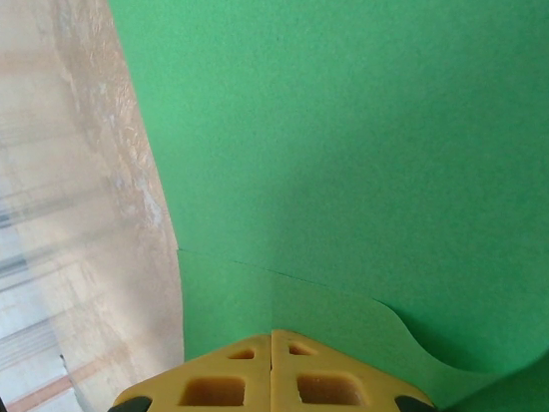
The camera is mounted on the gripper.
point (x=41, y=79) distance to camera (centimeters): 18.0
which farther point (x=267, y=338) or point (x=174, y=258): point (x=174, y=258)
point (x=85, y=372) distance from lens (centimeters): 44.3
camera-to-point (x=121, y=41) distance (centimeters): 10.5
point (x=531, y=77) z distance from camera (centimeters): 4.0
